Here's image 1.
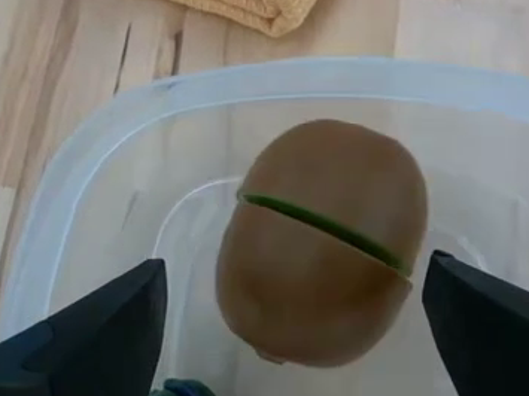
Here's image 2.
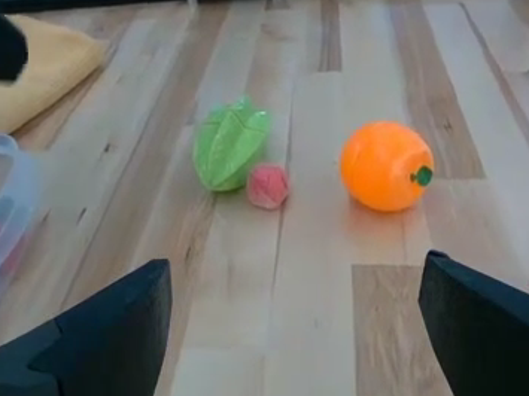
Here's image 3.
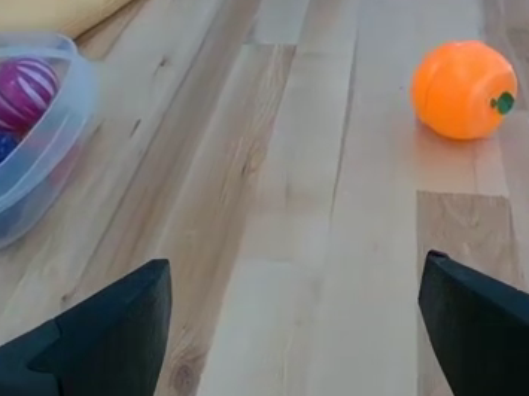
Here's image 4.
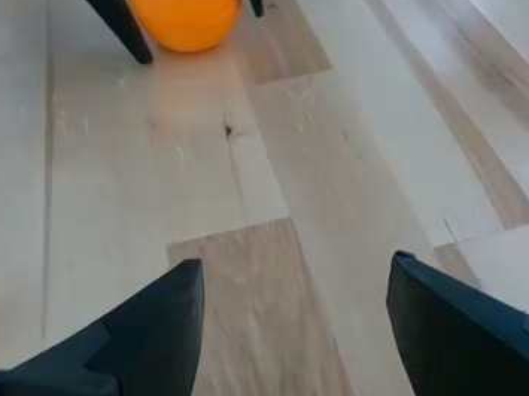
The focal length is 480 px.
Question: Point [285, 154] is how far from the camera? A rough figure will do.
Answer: 0.20 m.

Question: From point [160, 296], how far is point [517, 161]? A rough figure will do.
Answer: 0.17 m.

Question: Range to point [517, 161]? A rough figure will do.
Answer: 0.20 m.

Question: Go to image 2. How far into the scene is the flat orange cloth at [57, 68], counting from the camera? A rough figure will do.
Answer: 0.47 m.

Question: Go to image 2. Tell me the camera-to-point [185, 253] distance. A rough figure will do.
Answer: 0.30 m.

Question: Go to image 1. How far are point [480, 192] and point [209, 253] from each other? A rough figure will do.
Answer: 0.09 m.

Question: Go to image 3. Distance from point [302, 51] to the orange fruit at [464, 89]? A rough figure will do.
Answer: 0.15 m.

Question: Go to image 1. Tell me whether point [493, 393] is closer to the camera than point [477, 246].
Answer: Yes.

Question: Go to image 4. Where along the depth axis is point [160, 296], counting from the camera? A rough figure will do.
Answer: 0.08 m.

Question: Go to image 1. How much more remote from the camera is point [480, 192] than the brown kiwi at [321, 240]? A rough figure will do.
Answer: 0.05 m.

